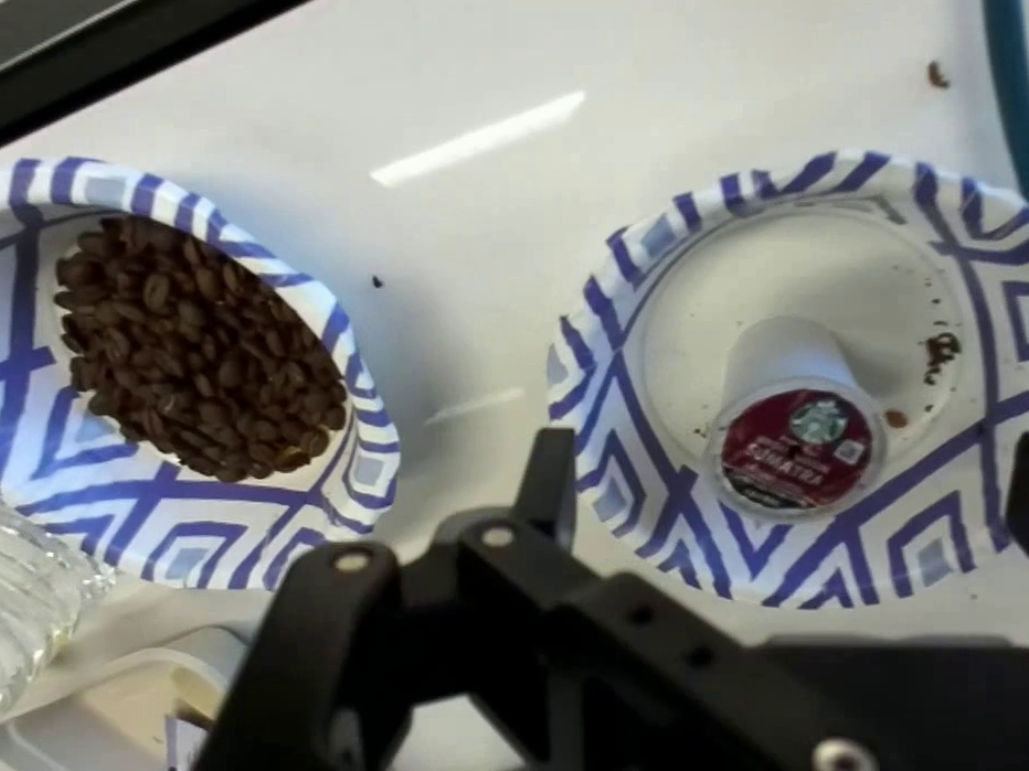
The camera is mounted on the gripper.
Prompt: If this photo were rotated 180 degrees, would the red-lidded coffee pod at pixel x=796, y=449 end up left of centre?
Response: Yes.

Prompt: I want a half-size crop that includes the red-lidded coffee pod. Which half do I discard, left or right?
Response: Left.

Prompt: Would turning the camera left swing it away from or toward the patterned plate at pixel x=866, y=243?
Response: Away from.

